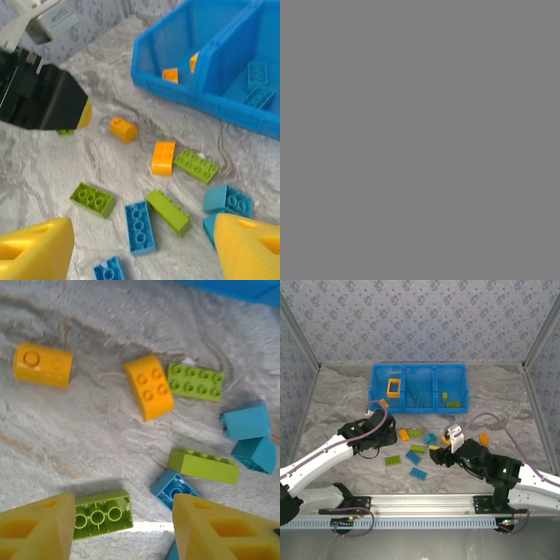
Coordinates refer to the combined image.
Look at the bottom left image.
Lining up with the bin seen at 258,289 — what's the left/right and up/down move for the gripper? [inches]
5.2in to the right / 3.6in up
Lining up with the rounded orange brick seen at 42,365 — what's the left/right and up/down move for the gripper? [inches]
2.6in to the left / 1.2in up
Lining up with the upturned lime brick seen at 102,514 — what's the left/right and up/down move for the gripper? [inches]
0.7in to the left / 3.8in down
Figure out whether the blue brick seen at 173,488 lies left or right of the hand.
right
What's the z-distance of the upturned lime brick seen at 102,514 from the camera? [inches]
approx. 8.2in
